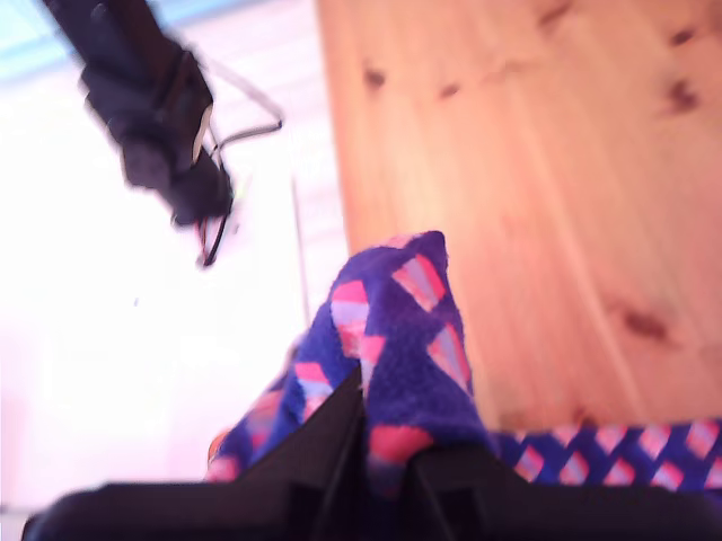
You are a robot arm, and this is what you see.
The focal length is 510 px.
### Give me the range from the camera to pixel (612, 37). Use inches. Answer in a sentence.
It's 19.4 inches away.

### Could you estimate how far pixel (413, 65) is from the camera in inches? Tell me briefly.
21.1 inches or so.

### Is pixel (591, 183) more remote from the camera than pixel (514, 20)? Yes or no?
no

### As seen in the photo, which lies farther from the camera: pixel (111, 107) or pixel (463, 157)? Answer in a sentence.
Pixel (463, 157) is the more distant one.

